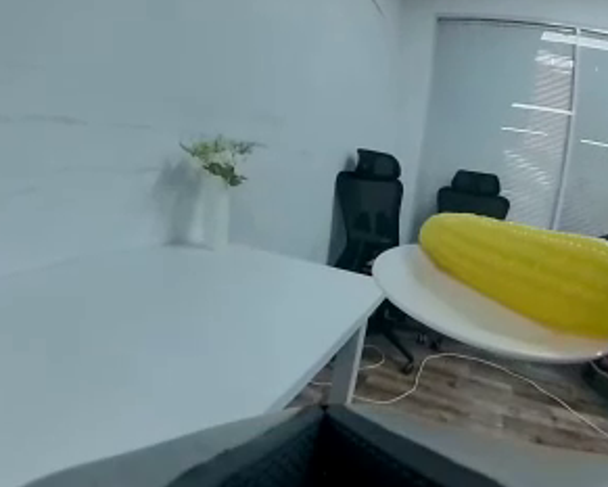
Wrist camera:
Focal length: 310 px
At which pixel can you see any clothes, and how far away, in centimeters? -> Not in this picture
Where in the image can you see a small plant? -> <216, 168>
Point to the corn. -> <533, 274>
How far into the scene is the spot at pixel <239, 316>, counting from the camera (centimeters)? Number only. -> 51.1
Camera-wise, the spot at pixel <34, 220> or the table at <61, 345>, which is closer? -> table at <61, 345>
